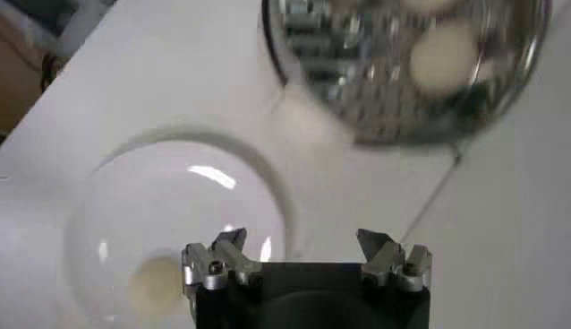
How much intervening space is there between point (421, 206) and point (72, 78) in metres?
0.60

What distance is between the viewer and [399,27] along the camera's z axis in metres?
0.34

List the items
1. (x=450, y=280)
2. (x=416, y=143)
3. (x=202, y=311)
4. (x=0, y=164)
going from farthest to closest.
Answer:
(x=450, y=280), (x=0, y=164), (x=416, y=143), (x=202, y=311)

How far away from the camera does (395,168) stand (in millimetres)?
518

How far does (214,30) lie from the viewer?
0.44 metres

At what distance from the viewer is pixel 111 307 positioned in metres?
0.44

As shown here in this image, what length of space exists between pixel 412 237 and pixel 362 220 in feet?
0.34

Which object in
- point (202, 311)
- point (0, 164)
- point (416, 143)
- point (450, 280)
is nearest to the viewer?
point (202, 311)

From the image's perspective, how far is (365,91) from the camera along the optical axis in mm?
338

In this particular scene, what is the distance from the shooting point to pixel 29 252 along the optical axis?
41.8 centimetres

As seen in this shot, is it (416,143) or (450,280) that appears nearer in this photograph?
(416,143)

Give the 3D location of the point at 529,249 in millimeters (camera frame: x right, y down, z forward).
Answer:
(491, 171, 578)

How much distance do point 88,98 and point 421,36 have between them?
0.45m

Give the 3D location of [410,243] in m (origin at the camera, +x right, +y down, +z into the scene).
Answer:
(0.229, 0.144, 0.532)

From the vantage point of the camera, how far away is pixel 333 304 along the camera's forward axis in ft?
0.42

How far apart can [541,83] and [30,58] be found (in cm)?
145.1

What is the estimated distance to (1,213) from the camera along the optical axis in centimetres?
40.7

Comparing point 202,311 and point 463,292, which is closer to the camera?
point 202,311

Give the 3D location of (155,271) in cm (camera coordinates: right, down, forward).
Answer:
(-20.0, 16.4, 45.0)

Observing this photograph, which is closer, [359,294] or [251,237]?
[359,294]

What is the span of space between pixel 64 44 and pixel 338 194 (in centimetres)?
95.8

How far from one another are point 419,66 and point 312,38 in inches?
4.99

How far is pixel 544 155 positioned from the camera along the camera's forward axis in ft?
1.81
